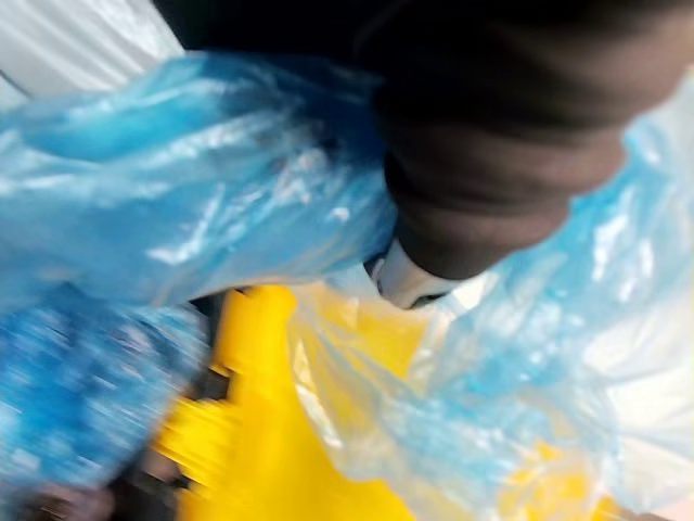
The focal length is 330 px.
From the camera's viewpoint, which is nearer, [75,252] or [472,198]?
[472,198]

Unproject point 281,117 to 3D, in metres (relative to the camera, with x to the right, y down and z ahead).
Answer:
(-0.019, -0.037, 0.081)

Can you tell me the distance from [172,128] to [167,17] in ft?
0.071

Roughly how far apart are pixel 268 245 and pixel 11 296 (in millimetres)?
106

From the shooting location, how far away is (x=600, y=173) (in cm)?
5.4

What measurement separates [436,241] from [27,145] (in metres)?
0.098

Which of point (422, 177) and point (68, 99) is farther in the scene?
point (68, 99)

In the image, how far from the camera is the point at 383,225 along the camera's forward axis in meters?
0.090

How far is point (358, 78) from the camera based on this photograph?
0.256 feet

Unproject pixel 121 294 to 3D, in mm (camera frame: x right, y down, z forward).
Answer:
(-72, 8, 101)

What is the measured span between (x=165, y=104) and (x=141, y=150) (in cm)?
1.2

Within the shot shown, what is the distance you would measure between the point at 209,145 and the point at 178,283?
0.131 feet

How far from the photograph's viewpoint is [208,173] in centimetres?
7.8

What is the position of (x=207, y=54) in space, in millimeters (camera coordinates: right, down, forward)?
(-33, -47, 73)

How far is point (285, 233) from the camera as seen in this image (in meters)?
0.085

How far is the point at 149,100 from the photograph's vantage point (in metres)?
0.077

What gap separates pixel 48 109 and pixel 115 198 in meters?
0.030

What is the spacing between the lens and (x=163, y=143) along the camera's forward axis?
0.076 metres

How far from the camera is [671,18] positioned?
3.7 cm

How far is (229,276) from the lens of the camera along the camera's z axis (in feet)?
0.307
